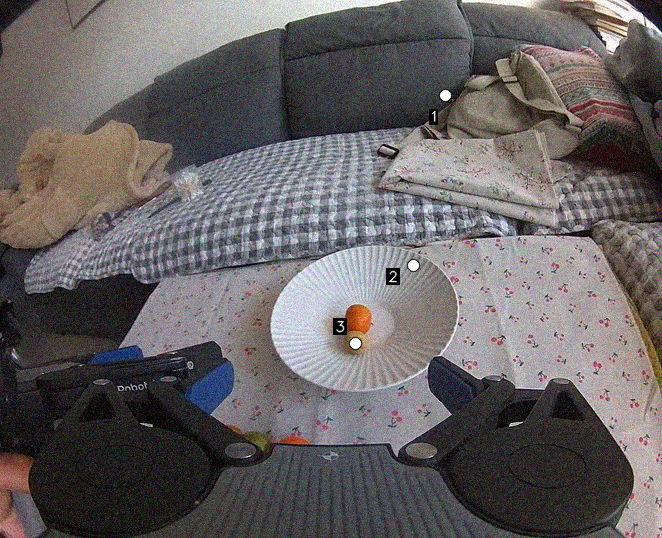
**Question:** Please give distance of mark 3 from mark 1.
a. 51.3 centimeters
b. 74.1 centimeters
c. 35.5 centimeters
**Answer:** b

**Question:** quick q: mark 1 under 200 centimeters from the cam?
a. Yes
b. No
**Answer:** a

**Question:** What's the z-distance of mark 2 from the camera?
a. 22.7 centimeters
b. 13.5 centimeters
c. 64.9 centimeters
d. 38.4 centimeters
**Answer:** d

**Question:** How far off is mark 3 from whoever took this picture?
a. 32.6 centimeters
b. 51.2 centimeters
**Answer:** a

